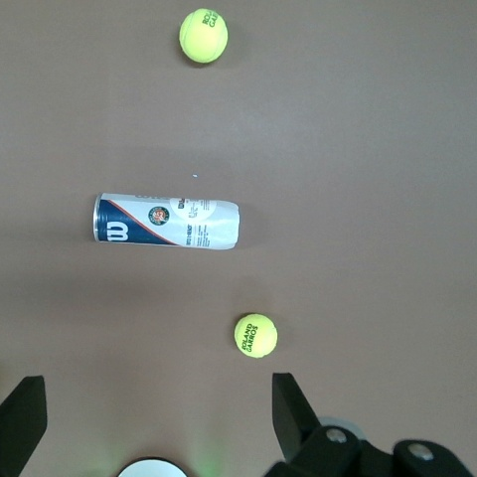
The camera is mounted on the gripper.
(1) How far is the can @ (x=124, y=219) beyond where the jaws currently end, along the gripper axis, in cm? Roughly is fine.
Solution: 40
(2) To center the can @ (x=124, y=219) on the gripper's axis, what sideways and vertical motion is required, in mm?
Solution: left by 72 / up by 44
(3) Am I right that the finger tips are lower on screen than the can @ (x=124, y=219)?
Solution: yes
